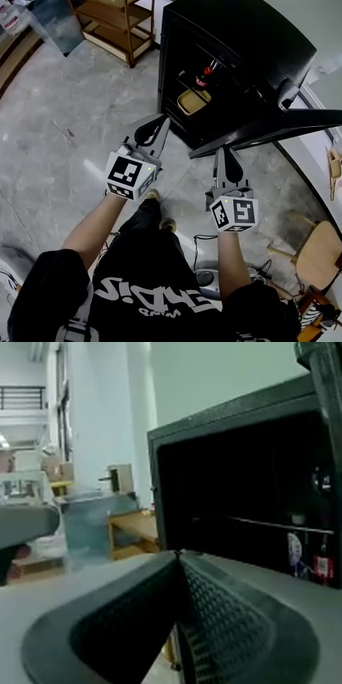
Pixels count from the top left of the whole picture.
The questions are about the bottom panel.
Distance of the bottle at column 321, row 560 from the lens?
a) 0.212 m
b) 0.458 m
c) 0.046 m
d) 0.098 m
b) 0.458 m
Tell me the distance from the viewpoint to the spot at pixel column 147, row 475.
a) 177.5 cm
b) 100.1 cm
a) 177.5 cm
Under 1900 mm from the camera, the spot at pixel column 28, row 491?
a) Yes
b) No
b) No
